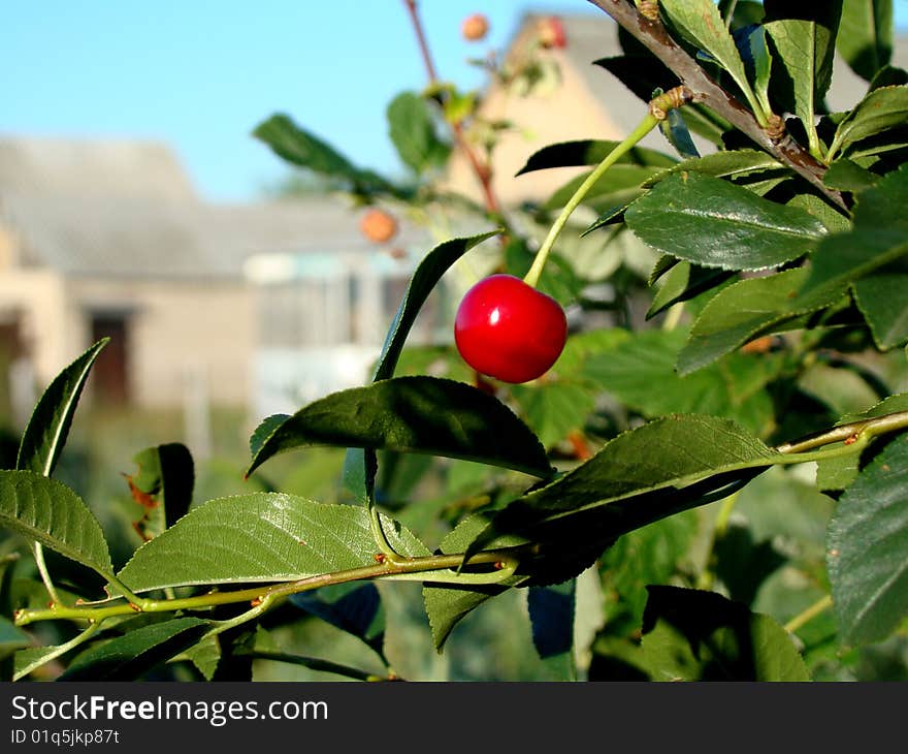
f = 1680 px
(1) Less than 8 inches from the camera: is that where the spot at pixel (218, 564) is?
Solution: No.
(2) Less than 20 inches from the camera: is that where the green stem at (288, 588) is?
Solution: Yes.
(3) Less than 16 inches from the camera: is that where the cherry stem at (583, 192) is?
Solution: Yes.
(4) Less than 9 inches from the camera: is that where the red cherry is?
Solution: No.
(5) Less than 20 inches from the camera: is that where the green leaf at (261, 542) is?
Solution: Yes.
